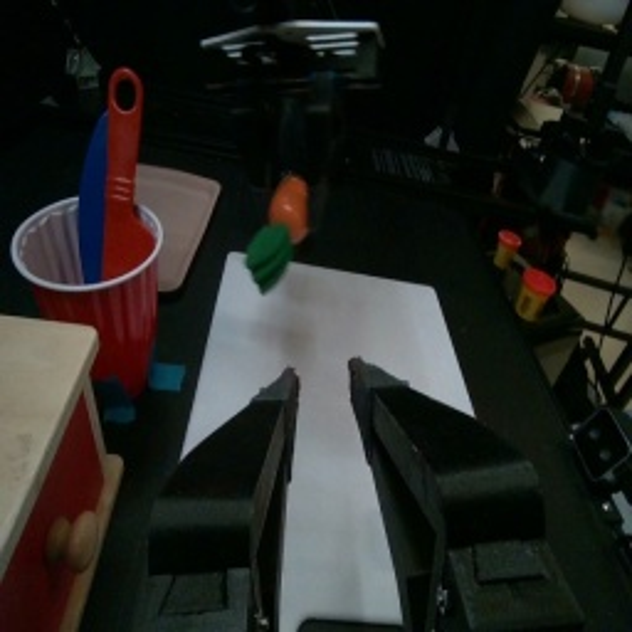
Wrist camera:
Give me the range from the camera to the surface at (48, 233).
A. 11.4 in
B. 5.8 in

A.

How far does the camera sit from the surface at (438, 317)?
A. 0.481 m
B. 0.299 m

A.

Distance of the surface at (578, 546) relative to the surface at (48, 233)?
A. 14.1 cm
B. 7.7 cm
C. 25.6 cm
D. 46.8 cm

D.

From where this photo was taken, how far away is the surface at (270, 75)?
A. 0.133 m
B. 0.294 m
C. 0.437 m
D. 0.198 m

B.

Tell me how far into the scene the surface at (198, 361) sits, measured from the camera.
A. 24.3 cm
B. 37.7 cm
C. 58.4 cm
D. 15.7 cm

B.

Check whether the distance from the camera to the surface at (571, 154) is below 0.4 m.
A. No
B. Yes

A.

